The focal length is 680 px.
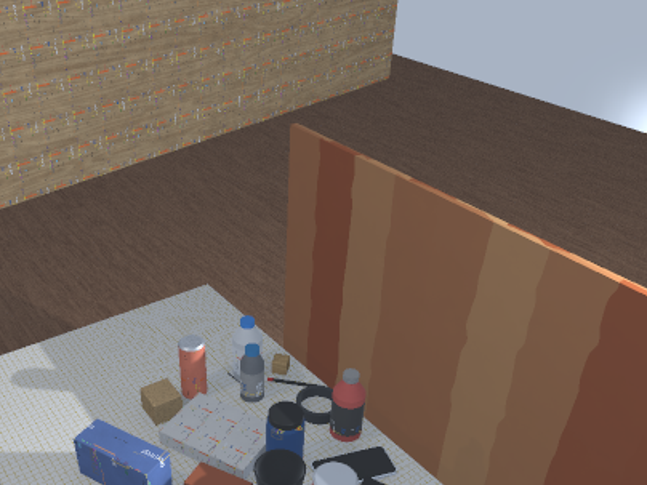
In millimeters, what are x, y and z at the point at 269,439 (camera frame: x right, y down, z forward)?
(-96, 351, 1176)

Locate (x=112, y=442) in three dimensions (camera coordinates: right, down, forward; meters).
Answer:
(-0.365, 0.348, 1.133)

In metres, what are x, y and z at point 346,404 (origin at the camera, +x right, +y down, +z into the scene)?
(0.042, 0.302, 1.245)

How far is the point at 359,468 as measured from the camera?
4.014 ft

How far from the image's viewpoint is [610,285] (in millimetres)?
1160

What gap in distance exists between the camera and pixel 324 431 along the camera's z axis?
131.3 cm

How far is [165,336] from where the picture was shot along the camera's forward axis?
1550 millimetres

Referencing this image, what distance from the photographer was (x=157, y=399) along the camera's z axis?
128.9cm

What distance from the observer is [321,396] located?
4.596 feet

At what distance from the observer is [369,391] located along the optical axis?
5.839 ft

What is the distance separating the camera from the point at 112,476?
3.693 feet

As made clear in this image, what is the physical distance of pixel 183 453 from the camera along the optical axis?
1232 millimetres
